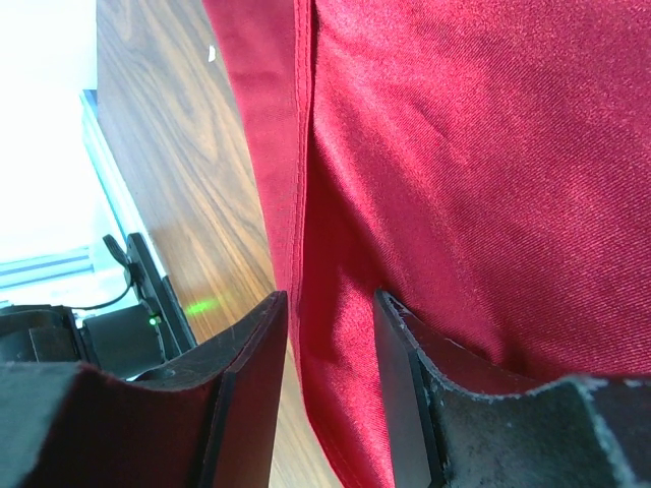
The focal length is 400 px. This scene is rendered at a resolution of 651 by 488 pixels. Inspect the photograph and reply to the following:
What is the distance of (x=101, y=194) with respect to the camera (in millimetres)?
490

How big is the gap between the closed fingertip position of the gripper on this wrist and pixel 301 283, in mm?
20

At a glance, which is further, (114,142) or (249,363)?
(114,142)

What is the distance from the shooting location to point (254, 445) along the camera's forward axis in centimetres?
9.1

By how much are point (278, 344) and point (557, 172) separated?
8.9cm

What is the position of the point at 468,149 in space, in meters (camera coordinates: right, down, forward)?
(0.037, -0.027, 0.108)

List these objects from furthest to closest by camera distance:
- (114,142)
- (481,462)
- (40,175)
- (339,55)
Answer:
1. (40,175)
2. (114,142)
3. (339,55)
4. (481,462)

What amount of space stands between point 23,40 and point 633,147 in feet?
1.688

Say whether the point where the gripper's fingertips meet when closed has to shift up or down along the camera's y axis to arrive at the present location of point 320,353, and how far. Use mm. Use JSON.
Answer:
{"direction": "down", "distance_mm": 25}

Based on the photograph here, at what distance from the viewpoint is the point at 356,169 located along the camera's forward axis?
0.141m

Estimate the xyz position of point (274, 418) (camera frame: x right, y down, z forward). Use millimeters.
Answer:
(-18, 50, 118)

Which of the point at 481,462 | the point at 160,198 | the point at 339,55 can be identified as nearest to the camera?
the point at 481,462

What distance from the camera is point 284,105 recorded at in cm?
16.8

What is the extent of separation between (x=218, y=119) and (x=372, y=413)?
6.83 inches

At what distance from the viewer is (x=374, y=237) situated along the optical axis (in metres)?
0.141

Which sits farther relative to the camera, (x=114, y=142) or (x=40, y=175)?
(x=40, y=175)

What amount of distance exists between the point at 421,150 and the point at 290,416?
0.180 meters

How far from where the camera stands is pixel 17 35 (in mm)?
385

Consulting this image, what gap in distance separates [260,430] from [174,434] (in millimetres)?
49

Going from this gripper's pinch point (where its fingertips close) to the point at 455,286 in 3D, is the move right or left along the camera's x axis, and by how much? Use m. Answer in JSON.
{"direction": "right", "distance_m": 0.038}

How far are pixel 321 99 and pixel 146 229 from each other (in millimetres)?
300

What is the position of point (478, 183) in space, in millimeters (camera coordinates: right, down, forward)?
(39, -18, 108)

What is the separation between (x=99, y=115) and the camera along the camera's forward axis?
0.440m

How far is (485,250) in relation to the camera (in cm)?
11.0

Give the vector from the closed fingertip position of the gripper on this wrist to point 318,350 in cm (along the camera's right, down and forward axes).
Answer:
(-0.5, 2.4, 1.8)

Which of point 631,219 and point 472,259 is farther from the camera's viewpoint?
point 472,259

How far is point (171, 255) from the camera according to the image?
345 mm
